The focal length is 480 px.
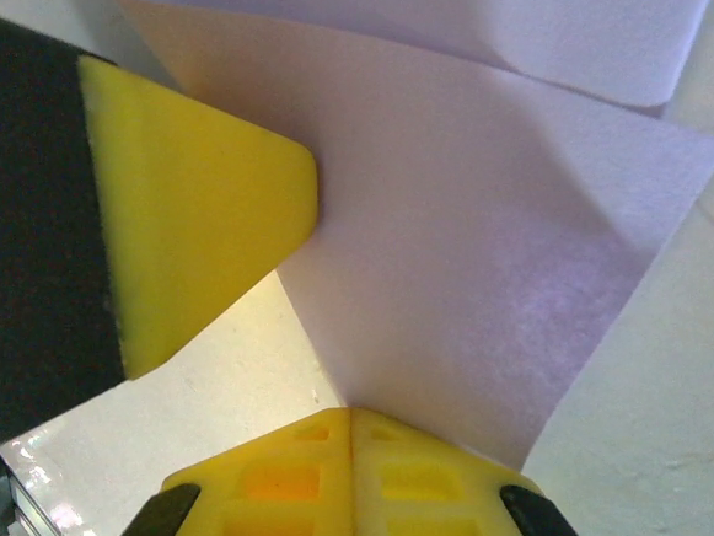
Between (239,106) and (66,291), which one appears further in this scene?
(239,106)

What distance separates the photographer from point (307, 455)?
7.2 cm

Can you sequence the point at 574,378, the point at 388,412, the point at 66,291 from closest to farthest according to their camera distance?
the point at 66,291 < the point at 574,378 < the point at 388,412

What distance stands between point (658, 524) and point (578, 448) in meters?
0.014

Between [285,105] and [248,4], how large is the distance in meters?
0.018

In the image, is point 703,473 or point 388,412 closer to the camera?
point 703,473

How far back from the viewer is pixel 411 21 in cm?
6.5

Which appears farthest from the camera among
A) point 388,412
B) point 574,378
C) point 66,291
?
point 388,412

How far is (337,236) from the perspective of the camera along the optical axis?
0.084m

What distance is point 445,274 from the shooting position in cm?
7.4

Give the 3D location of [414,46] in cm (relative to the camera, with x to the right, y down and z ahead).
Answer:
(0.8, -3.1, 6.6)

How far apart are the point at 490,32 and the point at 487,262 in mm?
30

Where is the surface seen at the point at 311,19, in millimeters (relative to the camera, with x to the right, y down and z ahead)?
(-7, -39, 74)

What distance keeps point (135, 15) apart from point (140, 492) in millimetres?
153

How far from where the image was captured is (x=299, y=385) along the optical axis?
0.102m

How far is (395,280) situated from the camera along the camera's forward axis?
3.15 inches

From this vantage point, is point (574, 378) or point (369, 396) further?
point (369, 396)

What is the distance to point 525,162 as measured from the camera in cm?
6.3

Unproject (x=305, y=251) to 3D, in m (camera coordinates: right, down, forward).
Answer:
(-0.010, -0.003, 0.089)

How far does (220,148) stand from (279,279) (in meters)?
0.040

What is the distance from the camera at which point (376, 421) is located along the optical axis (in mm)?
85

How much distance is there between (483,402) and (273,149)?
0.051m

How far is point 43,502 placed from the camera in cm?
24.8
